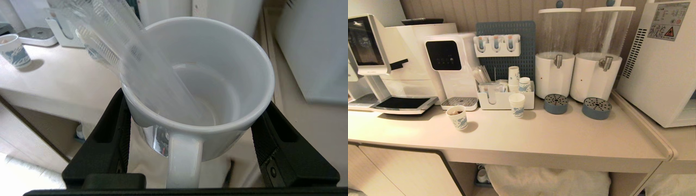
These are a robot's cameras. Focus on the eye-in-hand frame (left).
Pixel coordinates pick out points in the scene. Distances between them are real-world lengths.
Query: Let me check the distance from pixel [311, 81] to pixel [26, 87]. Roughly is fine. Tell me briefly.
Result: Around 74 cm, point to point.
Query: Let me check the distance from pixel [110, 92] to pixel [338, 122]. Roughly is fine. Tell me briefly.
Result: Around 53 cm, point to point.
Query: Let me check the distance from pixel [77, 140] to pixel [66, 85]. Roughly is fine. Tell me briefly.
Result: Around 54 cm, point to point.
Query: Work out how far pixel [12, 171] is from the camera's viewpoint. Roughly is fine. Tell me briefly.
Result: About 128 cm from the camera.
